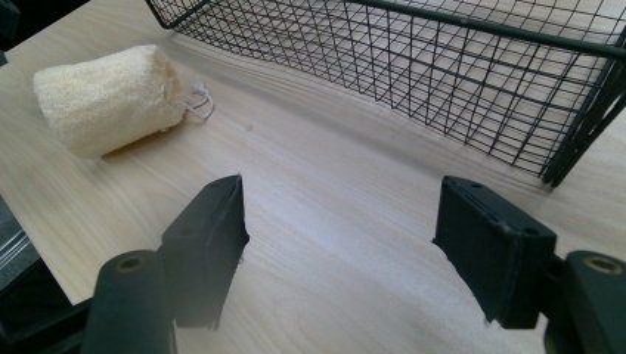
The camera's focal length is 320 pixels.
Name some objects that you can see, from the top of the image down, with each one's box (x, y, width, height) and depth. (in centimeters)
1. black wire basket: [146, 0, 480, 186], 20.3 cm
2. beige loofah sponge: [34, 46, 151, 112], 20.6 cm

